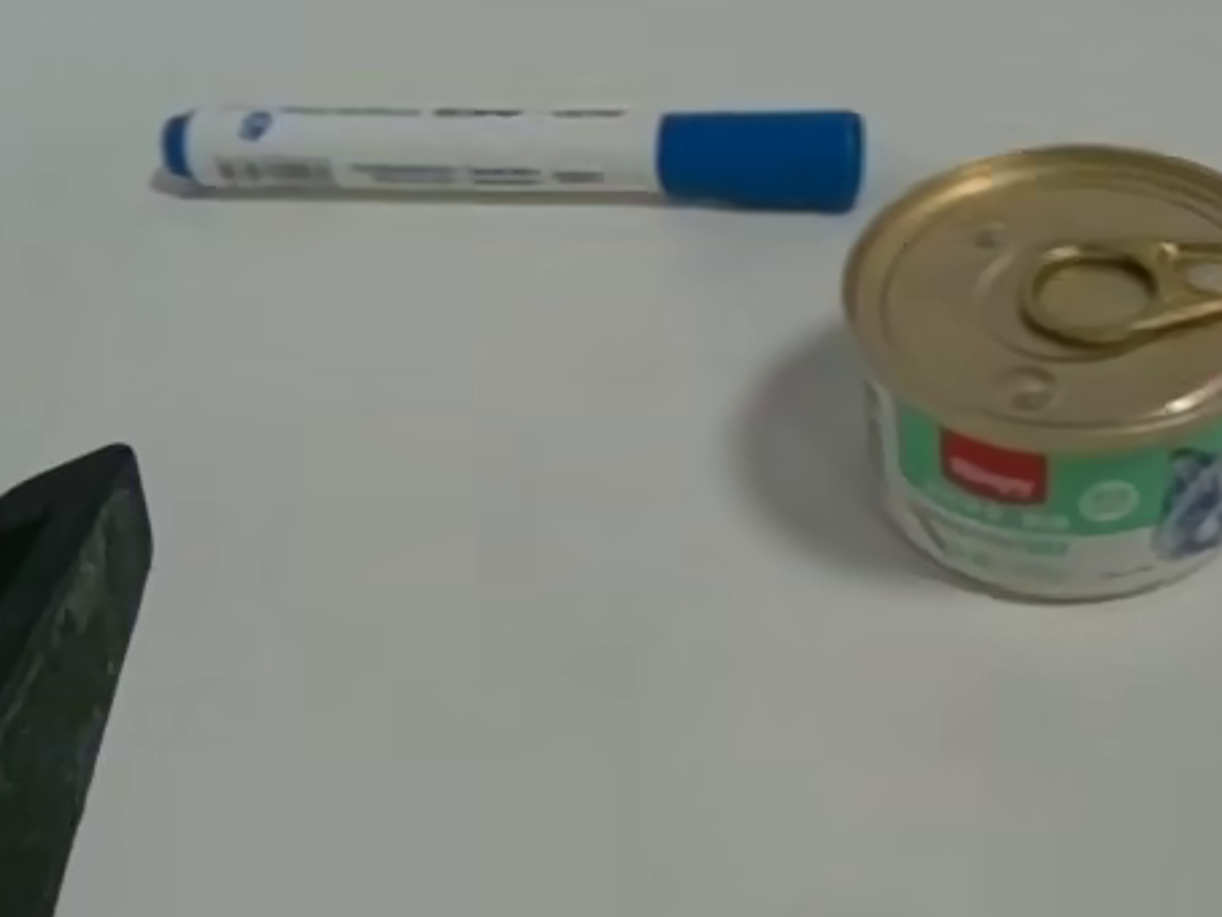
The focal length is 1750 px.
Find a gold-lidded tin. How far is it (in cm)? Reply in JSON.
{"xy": [1080, 360], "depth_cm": 24.0}
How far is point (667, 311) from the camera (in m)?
0.312
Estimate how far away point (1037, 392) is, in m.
0.237
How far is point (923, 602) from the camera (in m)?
0.259
